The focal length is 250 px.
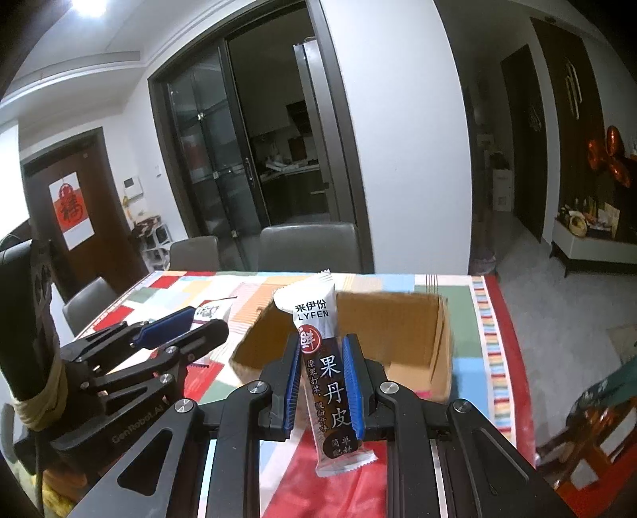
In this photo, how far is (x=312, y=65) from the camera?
3.646 feet

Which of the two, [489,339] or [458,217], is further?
[458,217]

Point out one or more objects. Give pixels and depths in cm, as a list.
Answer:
- dark fruit-leather bar [325, 367]: 10.7 cm

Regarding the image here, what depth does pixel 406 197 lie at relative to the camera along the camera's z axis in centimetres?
122.3

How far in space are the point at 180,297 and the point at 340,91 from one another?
1.22 metres

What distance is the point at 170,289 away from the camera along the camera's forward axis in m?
0.84

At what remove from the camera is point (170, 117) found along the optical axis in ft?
4.82

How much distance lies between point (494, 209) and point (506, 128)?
1175mm

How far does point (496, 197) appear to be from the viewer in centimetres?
256.6

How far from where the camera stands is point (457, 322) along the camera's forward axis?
42.5cm

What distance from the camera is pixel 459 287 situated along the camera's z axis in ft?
1.69

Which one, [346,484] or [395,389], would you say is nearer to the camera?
[395,389]

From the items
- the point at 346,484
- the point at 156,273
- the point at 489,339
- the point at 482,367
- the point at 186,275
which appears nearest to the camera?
the point at 346,484

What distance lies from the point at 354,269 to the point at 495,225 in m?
2.62

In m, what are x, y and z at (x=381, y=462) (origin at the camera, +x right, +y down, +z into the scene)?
(0.077, 0.243, 0.243)

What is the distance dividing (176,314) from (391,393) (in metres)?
0.17

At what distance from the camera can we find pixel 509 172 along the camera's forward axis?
7.542 feet

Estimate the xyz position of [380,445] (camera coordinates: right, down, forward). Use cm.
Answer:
(7.8, 22.8, 26.4)
